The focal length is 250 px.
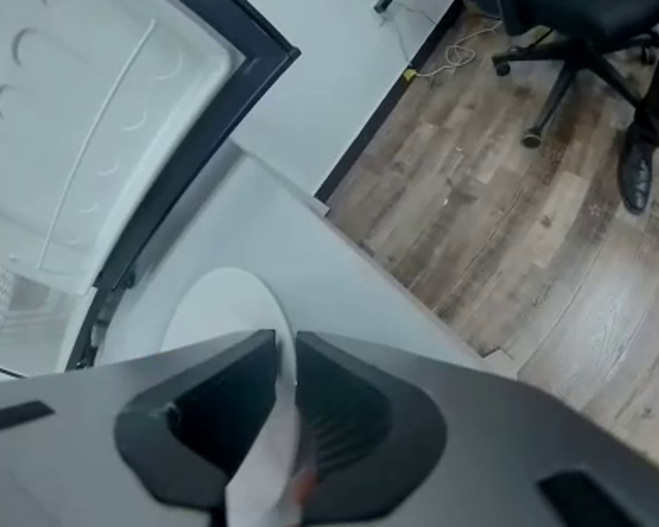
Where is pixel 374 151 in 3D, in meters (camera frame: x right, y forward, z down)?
(0.207, 1.047, -0.481)

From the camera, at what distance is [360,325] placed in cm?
10.7

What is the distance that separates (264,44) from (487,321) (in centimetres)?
80.9

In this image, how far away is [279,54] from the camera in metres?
0.174

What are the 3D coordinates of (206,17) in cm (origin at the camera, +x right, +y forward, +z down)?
(-9.0, 12.6, -18.9)

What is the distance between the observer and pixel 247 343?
3.81 inches

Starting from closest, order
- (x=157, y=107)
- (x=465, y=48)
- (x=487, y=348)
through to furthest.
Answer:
(x=157, y=107)
(x=487, y=348)
(x=465, y=48)

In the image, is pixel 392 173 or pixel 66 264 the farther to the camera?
pixel 392 173

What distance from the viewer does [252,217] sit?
180mm

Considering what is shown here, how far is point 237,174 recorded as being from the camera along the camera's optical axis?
0.711 feet

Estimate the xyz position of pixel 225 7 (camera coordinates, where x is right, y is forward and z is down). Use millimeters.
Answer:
(-76, 127, -199)

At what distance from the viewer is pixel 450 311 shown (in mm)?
759

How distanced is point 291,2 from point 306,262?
973 mm

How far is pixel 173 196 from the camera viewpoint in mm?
235

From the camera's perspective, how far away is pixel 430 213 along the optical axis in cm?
86.0

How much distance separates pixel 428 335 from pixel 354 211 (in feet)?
3.220

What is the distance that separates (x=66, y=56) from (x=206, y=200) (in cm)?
19.5

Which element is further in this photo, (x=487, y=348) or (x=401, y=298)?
(x=487, y=348)

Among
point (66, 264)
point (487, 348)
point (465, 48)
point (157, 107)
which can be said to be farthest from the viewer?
point (465, 48)

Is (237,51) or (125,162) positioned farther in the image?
(125,162)

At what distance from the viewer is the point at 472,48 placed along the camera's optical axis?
0.841 metres

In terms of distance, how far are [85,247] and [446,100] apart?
4.001 ft

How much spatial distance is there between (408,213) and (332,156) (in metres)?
0.410
